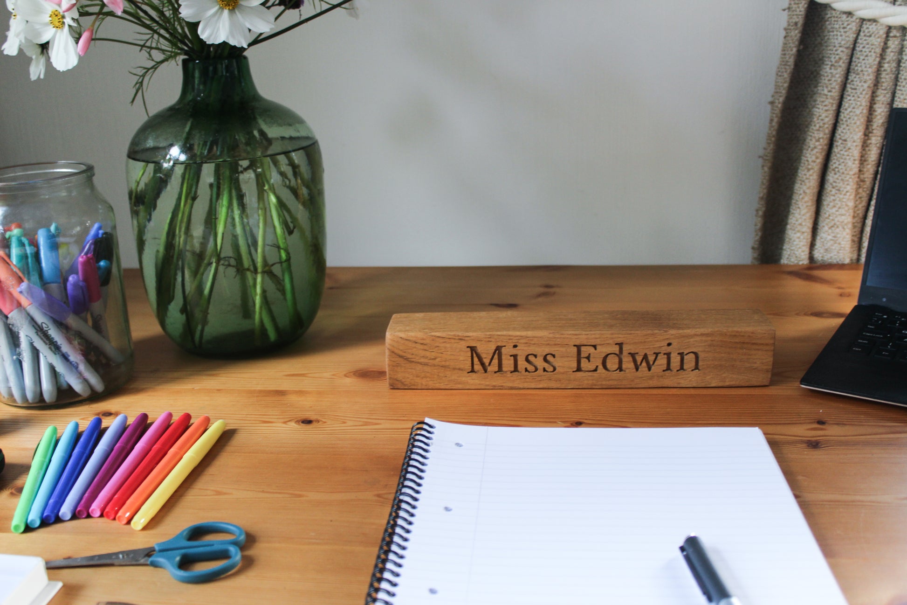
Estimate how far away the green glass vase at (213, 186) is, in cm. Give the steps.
Edge pixels: (217, 59), (238, 354)
Actual span parallel to the image plane ≈ 27.1 cm
Span in the image = √((238 - 217)² + (354 - 59)²) = 296 px
Focal length ≈ 740 px
Distance from the camera = focal length · actual span / span in the image = 740 · 27.1 / 296 = 67.8 cm
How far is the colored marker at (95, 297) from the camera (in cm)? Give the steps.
Edge pixels: (89, 254), (106, 339)
Actual span parallel to the image plane ≈ 7.7 cm
Span in the image = √((106 - 89)² + (339 - 254)²) = 87 px
Distance from the camera = focal length · actual span / span in the image = 740 · 7.7 / 87 = 65.5 cm
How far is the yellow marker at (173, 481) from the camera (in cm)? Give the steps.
Edge pixels: (224, 420), (133, 528)
Actual span parallel to the image plane ≈ 10.2 cm
Span in the image = √((224 - 133)² + (528 - 420)²) = 141 px
Distance from the camera = focal length · actual span / span in the image = 740 · 10.2 / 141 = 53.5 cm
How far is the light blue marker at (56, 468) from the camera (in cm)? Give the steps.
Edge pixels: (76, 421), (30, 527)
Actual span parallel to the image plane ≈ 8.4 cm
Span in the image = √((76 - 30)² + (527 - 421)²) = 116 px
Distance from the camera = focal length · actual span / span in the image = 740 · 8.4 / 116 = 53.6 cm
